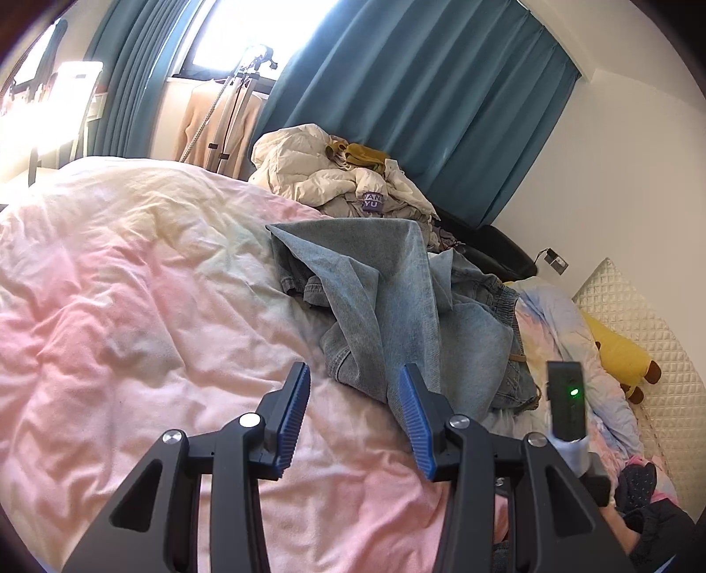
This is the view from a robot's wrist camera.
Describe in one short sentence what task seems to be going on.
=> A gripper seems to be about to pick up or fold a denim garment on a bed.
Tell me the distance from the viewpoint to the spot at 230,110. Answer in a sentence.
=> It's 90.9 cm away.
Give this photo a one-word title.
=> Laundry
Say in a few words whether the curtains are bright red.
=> No, they're blue.
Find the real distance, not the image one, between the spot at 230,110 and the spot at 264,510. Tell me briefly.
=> Best guess: 136.3 cm.
